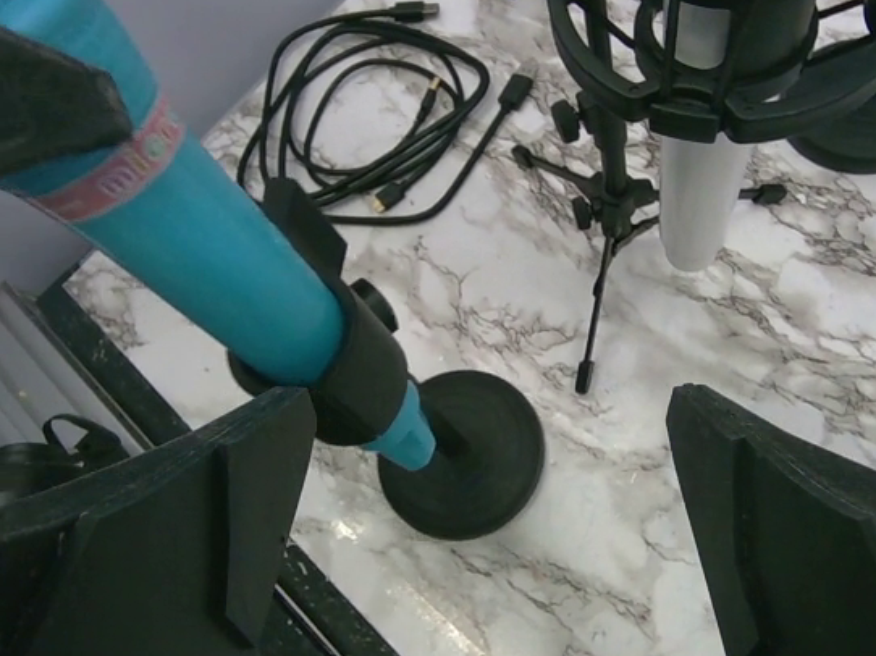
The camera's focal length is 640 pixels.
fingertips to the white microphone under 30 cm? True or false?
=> true
